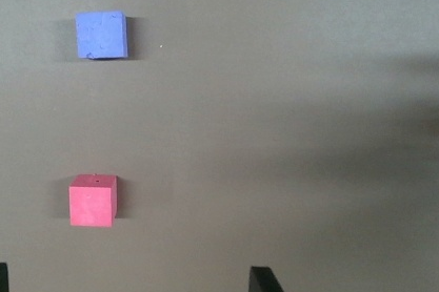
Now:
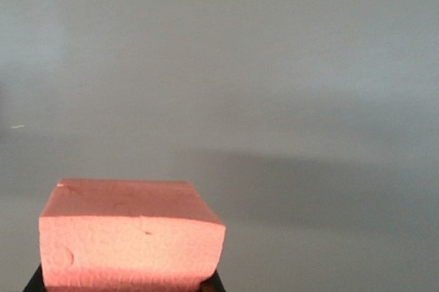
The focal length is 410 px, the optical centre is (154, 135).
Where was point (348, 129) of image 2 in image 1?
[376, 21]
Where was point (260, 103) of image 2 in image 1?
[319, 11]
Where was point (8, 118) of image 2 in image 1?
[155, 40]
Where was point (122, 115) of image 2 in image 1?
[230, 29]
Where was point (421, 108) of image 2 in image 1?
[421, 2]
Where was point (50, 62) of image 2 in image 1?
[180, 0]
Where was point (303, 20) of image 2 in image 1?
out of view
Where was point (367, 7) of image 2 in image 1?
out of view
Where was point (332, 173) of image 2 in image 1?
[368, 52]
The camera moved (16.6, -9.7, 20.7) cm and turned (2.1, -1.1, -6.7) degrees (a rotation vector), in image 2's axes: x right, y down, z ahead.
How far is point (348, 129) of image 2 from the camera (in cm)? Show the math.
Match in image 1: (376, 21)
Lens distortion: small
Corrected for the turn = (376, 21) rotated by (-2.1, 1.1, 6.7) degrees = (395, 63)
Shift in y = 63 - 129 = -66 px
Pixels from centre = 63 - 135 = -72 px
Depth = (focal length · move down - pixels from centre · move ahead) / shift = (410 · (-9.7) - (-72) · 20.7) / (-66) = (-3977 - (-1490.4)) / (-66) = -2486.6 / (-66) = 37.7 cm
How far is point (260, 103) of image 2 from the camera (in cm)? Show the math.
Match in image 1: (319, 11)
Lens distortion: small
Corrected for the turn = (319, 11) rotated by (-2.1, 1.1, 6.7) degrees = (339, 47)
Shift in x = 339 - 260 = 79 px
Pixels from centre = 339 - 154 = 185 px
Depth = (focal length · move right - pixels from centre · move ahead) / shift = (410 · 16.6 - 185 · 20.7) / 79 = (6806 - 3829.5) / 79 = 2976.5 / 79 = 37.7 cm
